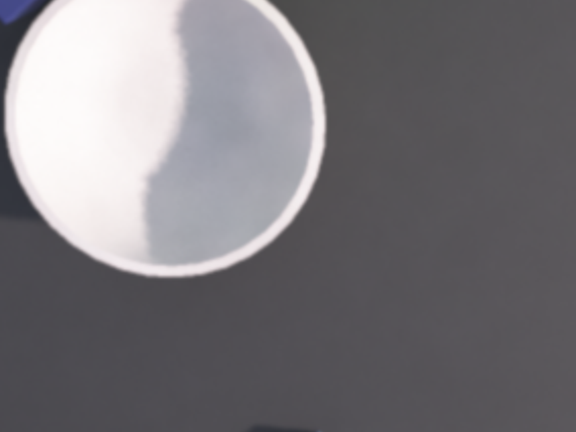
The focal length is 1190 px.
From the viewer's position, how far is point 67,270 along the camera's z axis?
380 mm

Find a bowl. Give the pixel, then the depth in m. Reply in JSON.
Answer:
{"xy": [165, 118], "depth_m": 0.362}

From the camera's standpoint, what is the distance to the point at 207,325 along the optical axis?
38.4 cm

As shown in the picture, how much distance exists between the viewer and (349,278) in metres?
0.378

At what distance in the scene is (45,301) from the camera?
38.4 centimetres

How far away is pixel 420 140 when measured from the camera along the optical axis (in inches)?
14.38

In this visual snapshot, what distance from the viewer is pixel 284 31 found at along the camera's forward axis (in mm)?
328
